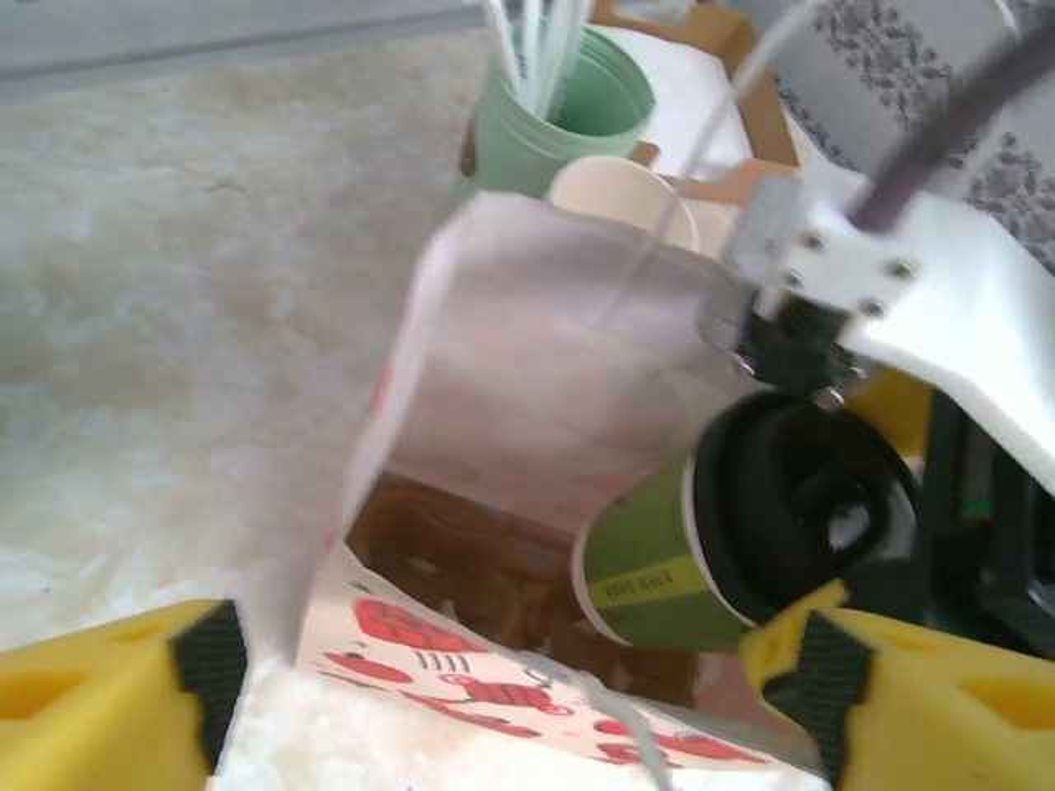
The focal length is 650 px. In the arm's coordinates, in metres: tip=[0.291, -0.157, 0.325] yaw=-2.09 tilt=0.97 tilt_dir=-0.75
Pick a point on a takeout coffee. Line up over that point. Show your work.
Takeout coffee: pixel (660, 569)
Where the gripper would land: (345, 707)
Error right in the image ≈ 0.079 m
Error up in the image ≈ 0.037 m
Image right, in the arm's axes = (cos(yaw), sin(yaw)) = (cos(-2.09), sin(-2.09)) = (-0.496, -0.868)
Image up, in the arm's axes = (-sin(yaw), cos(yaw)) = (0.868, -0.496)
Move = error right * image right + error up * image up = 0.079 * (-0.496, -0.868) + 0.037 * (0.868, -0.496) = (-0.007, -0.087) m
Goal = tip + move = (0.291, -0.157) + (-0.007, -0.087) = (0.284, -0.244) m
Distance to move = sqrt((-0.007)^2 + (-0.087)^2) = 0.087 m
Lined up already (within 0.02 m)? 0.087 >= 0.02, so no
